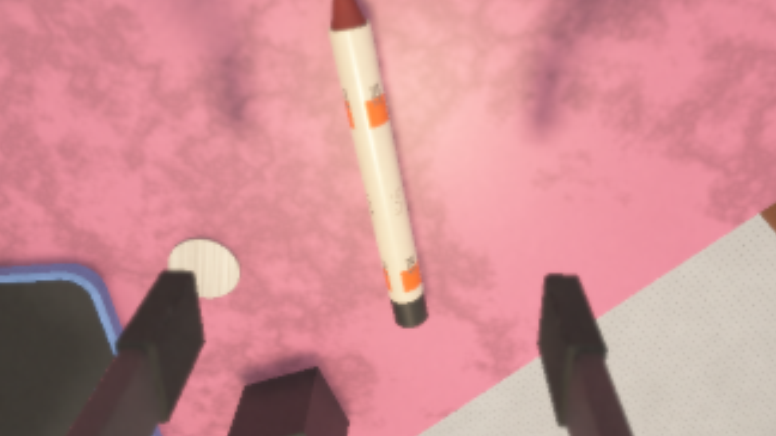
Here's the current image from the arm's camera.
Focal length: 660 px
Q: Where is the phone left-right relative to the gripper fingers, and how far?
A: left 13.1 centimetres
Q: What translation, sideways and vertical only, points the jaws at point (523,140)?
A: right 4.3 centimetres, up 1.6 centimetres
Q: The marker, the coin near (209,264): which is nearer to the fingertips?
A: the marker
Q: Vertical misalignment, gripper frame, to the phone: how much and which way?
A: down 8.3 centimetres
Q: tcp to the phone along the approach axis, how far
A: 6.4 centimetres
